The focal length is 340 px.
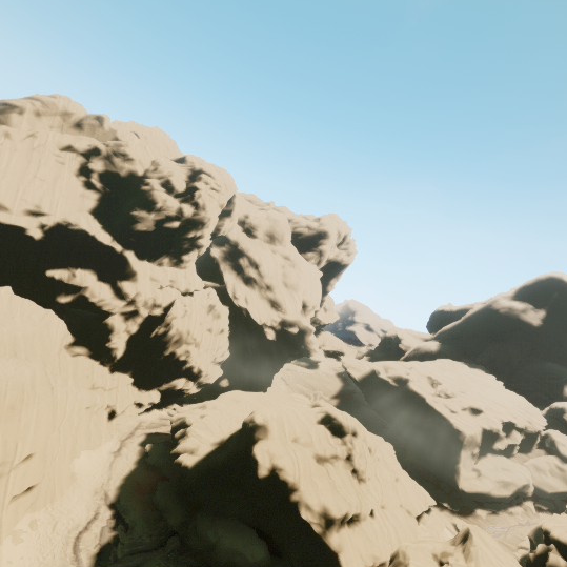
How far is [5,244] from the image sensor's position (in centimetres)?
4223

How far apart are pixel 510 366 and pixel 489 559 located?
7097 centimetres

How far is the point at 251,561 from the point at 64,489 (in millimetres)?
17625

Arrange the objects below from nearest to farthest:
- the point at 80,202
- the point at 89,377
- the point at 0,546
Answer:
the point at 0,546 < the point at 89,377 < the point at 80,202

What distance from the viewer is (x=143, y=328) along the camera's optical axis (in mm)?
46391

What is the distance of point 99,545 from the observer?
25.7 metres

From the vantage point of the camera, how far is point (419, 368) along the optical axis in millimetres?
64695

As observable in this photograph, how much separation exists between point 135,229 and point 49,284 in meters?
12.2

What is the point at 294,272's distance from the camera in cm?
7644

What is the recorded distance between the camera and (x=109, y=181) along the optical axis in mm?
51657

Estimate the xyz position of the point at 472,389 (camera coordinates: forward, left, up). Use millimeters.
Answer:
(60525, -35587, -19990)

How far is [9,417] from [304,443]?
22.6 m

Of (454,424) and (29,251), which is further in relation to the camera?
(454,424)

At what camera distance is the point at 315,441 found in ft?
97.7

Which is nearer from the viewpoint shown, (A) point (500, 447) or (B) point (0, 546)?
(B) point (0, 546)

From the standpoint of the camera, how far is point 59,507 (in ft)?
92.8

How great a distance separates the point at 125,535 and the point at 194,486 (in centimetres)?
582

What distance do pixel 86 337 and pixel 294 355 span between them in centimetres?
3653

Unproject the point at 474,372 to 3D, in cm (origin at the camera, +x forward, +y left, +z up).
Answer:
(6935, -4119, -1927)

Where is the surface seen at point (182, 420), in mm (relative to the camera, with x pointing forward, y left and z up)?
(40017, 11755, -16177)

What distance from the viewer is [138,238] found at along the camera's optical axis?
48.5 m

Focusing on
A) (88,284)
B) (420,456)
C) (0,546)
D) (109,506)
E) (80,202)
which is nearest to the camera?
(0,546)
